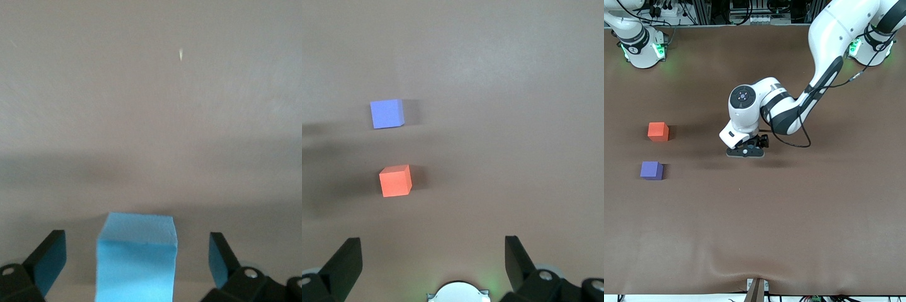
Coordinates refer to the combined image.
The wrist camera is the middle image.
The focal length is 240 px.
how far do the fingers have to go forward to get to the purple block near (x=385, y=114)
39.5 centimetres

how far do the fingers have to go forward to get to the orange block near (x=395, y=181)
41.0 centimetres

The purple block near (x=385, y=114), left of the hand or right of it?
left

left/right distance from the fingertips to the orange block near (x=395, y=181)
left 11.2 centimetres

